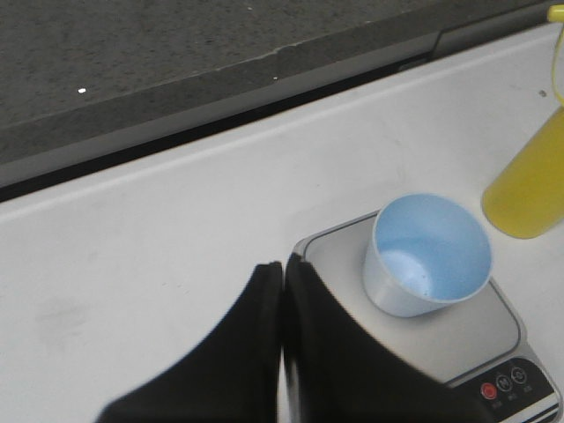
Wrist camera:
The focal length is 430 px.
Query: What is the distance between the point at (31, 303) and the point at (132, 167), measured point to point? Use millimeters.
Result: 148 mm.
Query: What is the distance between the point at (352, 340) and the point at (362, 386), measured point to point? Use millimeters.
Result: 15 mm.
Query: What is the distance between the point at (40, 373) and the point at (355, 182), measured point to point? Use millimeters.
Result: 315 mm.
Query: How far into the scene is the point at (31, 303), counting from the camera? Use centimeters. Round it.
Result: 36 cm.
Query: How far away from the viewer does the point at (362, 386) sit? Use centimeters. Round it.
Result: 6 cm.
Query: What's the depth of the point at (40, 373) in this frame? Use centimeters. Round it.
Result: 34 cm.
